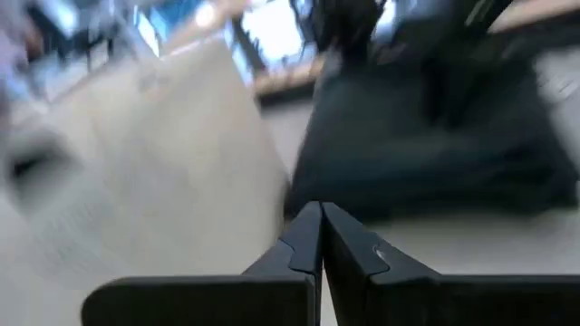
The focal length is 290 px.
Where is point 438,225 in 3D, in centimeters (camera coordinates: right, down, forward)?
(14.9, 6.1, 29.8)

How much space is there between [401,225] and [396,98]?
0.151 m

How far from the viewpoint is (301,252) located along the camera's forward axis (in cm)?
6.8

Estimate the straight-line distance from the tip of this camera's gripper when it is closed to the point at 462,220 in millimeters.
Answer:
245

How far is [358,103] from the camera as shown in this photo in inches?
14.46

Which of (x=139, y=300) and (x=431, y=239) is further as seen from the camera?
(x=431, y=239)

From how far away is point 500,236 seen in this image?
10.45 inches

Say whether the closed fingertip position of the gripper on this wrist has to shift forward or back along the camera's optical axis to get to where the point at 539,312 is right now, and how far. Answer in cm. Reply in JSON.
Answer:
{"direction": "back", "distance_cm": 7.3}

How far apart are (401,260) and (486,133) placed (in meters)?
0.264

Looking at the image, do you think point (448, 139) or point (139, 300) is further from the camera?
point (448, 139)

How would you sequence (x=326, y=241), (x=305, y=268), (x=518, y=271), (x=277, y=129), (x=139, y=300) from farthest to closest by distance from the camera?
(x=277, y=129)
(x=518, y=271)
(x=326, y=241)
(x=305, y=268)
(x=139, y=300)

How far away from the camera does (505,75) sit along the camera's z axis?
0.284 meters

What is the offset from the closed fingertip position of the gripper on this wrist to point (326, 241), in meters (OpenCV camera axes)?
(0.000, 0.004, -0.020)

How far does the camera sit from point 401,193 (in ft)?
0.952

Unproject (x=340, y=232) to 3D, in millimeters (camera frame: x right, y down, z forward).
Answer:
(13, 18, 80)

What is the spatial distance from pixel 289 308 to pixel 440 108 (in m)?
0.325

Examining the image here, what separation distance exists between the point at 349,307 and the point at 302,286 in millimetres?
43

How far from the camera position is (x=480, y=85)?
0.290m

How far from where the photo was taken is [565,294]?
3.5cm

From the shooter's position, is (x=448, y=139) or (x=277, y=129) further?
(x=277, y=129)

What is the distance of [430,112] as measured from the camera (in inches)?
12.38

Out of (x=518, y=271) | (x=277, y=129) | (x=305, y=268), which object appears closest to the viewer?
(x=305, y=268)

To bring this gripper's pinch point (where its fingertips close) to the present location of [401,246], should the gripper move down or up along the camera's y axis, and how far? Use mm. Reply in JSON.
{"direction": "down", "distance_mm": 63}

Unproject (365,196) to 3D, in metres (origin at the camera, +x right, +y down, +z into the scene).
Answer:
(0.075, 0.031, 0.301)

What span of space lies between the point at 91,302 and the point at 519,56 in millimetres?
372

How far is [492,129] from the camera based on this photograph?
270 mm
